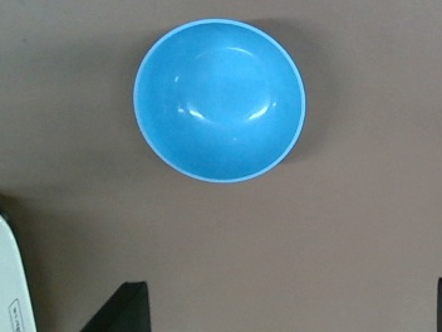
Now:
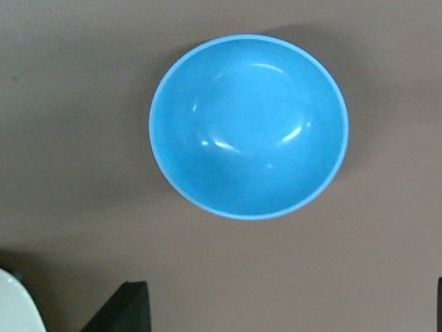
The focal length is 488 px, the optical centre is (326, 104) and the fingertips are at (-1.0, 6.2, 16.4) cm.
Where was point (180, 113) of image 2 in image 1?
[162, 84]
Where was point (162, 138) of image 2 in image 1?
[145, 104]
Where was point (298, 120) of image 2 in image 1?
[265, 100]
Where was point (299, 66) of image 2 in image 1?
[269, 52]
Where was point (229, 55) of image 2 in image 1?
[208, 38]
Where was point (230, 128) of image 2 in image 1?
[206, 103]
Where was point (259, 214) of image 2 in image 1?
[221, 178]
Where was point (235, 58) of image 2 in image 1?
[214, 41]
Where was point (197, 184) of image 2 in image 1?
[171, 146]
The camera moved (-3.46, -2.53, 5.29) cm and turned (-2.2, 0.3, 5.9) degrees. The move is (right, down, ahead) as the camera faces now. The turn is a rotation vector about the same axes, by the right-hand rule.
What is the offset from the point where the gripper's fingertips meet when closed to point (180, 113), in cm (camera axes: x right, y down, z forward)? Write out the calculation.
In image 1: (162, 84)
Lens distortion: small
Without the rotation = (162, 84) rotated by (2.2, -0.3, -5.9) degrees = (157, 82)
Disparity in y = 82 - 113 = -31 px
Pixels from centre = 82 - 104 = -22 px
Depth = (focal length * move down - pixels from centre * move ahead) / disparity = (488 * (-2.53) - (-22) * 5.29) / (-31) = (-1234.64 - (-116.38)) / (-31) = -1118.26 / (-31) = 36.1 cm
Right of the camera = (x - centre x) * depth / focal length = (180 - 326) * 36.1 / 488 = -10.8 cm
Down from the camera = (y - centre y) * depth / focal length = (113 - 104) * 36.1 / 488 = 0.7 cm
From the fingertips = (right, down, depth) - fingertips = (-10.8, 0.7, 36.1) - (-1.0, 6.2, 16.4) = (-9.8, -5.5, 19.7) cm
Between the fingers? no
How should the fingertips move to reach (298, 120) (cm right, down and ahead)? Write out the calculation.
In image 1: (265, 100)
Lens distortion: small
Without the rotation = (265, 100) rotated by (2.2, -0.3, -5.9) degrees = (261, 88)
Disparity in x = 261 - 298 = -37 px
Pixels from centre = 261 - 326 = -65 px
Depth = (focal length * move right - pixels from centre * move ahead) / disparity = (488 * (-3.46) - (-65) * 5.29) / (-37) = (-1688.48 - (-343.85)) / (-37) = -1344.63 / (-37) = 36.3 cm
Right of the camera = (x - centre x) * depth / focal length = (298 - 326) * 36.3 / 488 = -2.1 cm
Down from the camera = (y - centre y) * depth / focal length = (120 - 104) * 36.3 / 488 = 1.2 cm
From the fingertips = (right, down, depth) - fingertips = (-2.1, 1.2, 36.3) - (-1.0, 6.2, 16.4) = (-1.1, -5.0, 19.9) cm
Between the fingers? no
